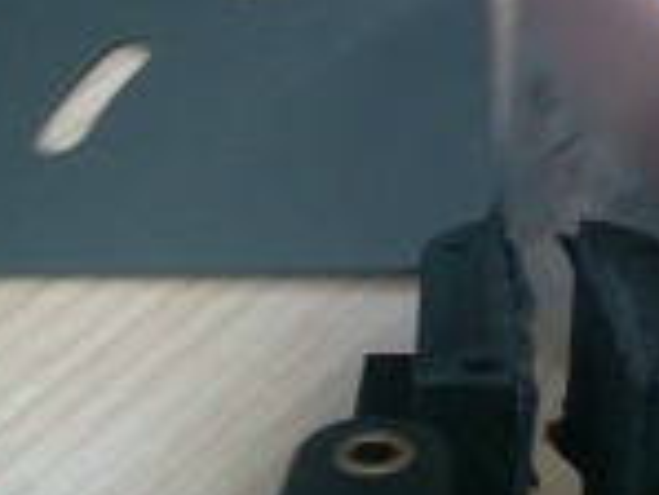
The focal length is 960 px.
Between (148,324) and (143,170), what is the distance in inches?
1.07

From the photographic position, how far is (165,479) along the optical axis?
131 millimetres

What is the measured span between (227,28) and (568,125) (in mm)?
95

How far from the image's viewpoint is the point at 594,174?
8.9 centimetres

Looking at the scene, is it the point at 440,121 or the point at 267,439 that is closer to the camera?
the point at 267,439

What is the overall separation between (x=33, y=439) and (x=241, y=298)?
0.03m

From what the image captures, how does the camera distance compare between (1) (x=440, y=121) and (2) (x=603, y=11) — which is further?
(1) (x=440, y=121)

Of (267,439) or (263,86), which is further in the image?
(263,86)

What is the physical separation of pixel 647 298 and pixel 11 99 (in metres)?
0.12

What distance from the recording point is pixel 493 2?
0.563ft

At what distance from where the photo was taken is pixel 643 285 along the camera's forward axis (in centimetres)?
8.2

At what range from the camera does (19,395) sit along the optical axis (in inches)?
5.51

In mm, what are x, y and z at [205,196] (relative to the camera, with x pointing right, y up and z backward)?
(-19, 8, -153)

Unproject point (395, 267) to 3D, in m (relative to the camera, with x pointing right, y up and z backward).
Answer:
(0.010, -0.003, -0.143)

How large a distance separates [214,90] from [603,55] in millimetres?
88

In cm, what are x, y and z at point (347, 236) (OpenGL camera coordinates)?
(0.3, 0.2, -14.7)

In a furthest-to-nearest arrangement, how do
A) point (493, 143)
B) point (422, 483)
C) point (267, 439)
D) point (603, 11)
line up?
point (493, 143) → point (267, 439) → point (603, 11) → point (422, 483)

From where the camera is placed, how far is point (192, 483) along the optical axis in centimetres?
13.1

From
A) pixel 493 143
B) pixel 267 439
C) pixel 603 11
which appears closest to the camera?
pixel 603 11

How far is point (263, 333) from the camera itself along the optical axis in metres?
0.14

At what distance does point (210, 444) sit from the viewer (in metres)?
0.13

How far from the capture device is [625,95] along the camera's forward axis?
0.09 m
